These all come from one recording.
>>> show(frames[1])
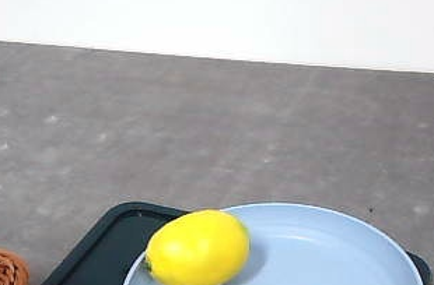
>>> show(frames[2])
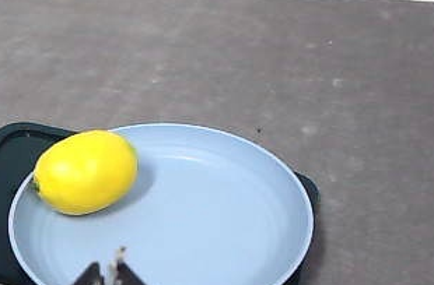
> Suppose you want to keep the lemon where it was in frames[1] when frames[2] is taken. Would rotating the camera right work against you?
Yes.
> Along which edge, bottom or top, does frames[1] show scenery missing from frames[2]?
Top.
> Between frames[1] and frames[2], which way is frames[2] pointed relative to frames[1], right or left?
Right.
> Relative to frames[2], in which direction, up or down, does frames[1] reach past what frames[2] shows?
Up.
